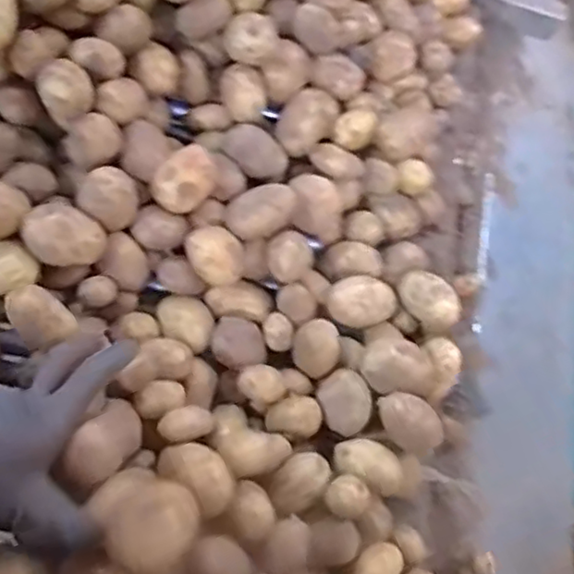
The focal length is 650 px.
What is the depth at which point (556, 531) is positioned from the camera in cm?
67.8

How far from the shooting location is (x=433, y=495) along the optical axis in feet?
1.877

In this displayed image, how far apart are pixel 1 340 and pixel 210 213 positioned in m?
0.201

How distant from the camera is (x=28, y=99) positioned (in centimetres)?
54.6

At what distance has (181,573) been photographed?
0.434m

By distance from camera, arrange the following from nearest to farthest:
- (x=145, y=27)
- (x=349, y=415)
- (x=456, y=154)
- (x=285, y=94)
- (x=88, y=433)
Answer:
(x=88, y=433)
(x=349, y=415)
(x=145, y=27)
(x=285, y=94)
(x=456, y=154)

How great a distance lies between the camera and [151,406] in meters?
0.490

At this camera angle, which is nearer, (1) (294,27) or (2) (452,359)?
(2) (452,359)

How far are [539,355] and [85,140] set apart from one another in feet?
1.743

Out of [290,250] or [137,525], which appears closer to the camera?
[137,525]

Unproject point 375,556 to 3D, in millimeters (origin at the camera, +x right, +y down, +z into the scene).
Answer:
(65, 199, 480)

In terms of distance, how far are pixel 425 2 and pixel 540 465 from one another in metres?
0.500

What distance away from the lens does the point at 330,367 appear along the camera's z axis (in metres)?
0.543

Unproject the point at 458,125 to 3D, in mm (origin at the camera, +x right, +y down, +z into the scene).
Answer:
(184, -174, 699)

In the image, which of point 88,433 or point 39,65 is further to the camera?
point 39,65

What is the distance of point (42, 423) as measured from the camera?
420mm

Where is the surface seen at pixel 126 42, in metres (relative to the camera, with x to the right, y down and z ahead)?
(-0.141, -0.214, 0.568)

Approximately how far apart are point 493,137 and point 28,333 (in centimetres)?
52.9

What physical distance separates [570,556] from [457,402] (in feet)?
0.757

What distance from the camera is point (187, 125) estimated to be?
619mm

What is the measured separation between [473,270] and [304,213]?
0.206 metres

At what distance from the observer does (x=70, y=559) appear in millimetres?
415

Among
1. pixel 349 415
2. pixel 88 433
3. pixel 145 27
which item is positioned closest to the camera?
pixel 88 433
